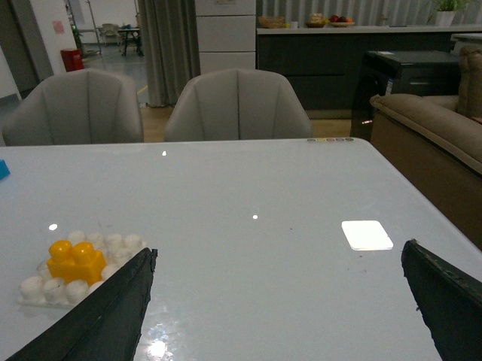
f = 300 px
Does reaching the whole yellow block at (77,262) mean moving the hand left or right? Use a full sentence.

Relative to the end effector, the whole yellow block at (77,262) falls on the left.

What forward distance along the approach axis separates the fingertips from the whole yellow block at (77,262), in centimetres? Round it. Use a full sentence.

Only counting the approach direction, the whole yellow block at (77,262) is forward of the fingertip plane by 21 centimetres.

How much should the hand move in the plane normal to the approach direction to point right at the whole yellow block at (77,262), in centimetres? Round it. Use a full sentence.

The alignment correction needed for the whole yellow block at (77,262) in the end effector's frame is 22 centimetres left and 21 centimetres down.

